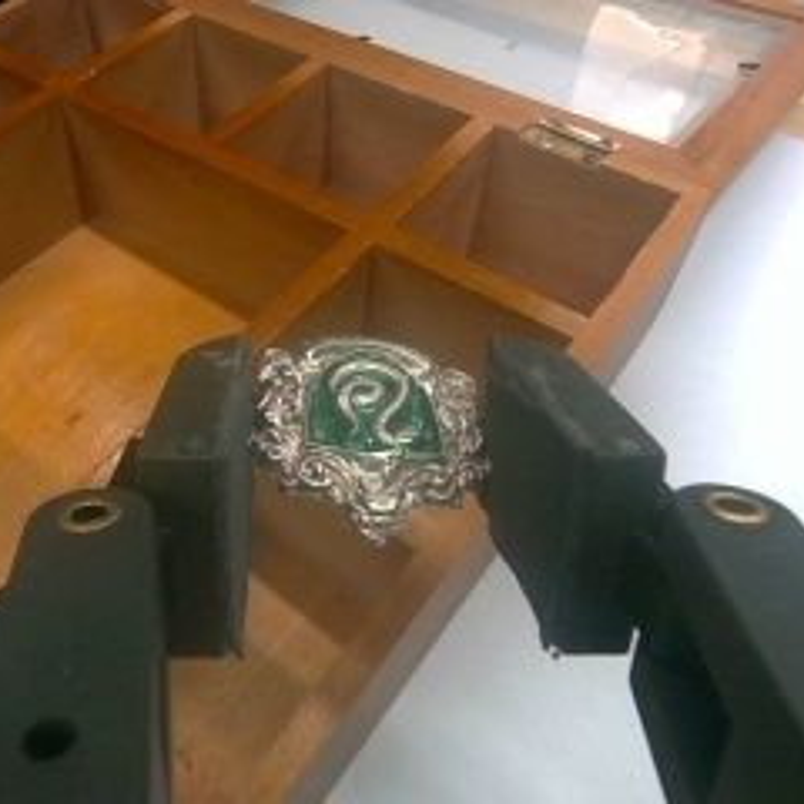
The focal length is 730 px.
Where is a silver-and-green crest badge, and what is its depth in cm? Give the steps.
Pixel: (370, 440)
Opposite edges: (260, 379), (470, 484)
Size in pixels = sqrt((470 - 260)**2 + (484 - 379)**2) = 235 px
Actual size ~ 3.1 cm
Depth = focal length * actual size / size in pixels = 730 * 3.1 / 235 = 9.6 cm
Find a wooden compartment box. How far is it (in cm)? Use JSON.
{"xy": [28, 360], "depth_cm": 23.5}
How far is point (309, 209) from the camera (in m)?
0.197
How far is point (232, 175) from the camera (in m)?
0.208
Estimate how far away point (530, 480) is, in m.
0.085
